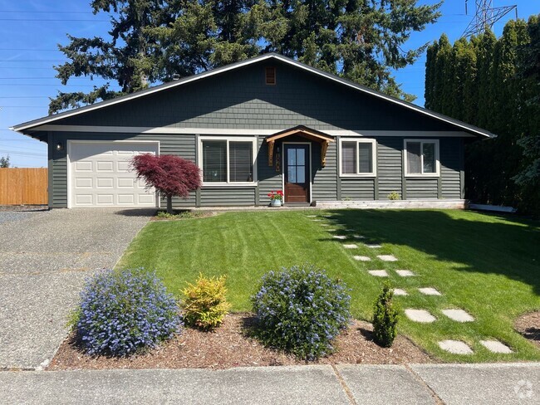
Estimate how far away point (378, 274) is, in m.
6.352
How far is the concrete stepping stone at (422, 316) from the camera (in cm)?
499.6
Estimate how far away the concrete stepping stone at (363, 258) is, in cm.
700.4
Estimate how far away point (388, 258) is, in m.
7.094
